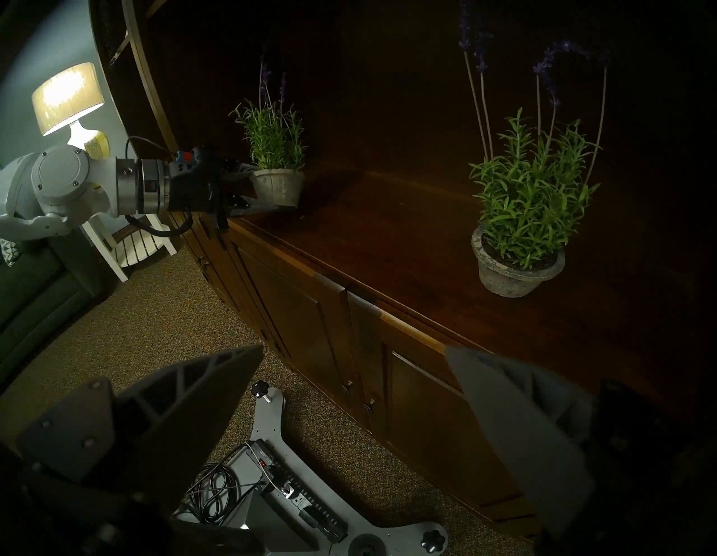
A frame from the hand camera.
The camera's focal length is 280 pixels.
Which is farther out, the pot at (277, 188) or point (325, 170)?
point (325, 170)
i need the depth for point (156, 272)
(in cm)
168.4
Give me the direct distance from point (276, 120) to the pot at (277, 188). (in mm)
119
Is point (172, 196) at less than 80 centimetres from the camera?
Yes
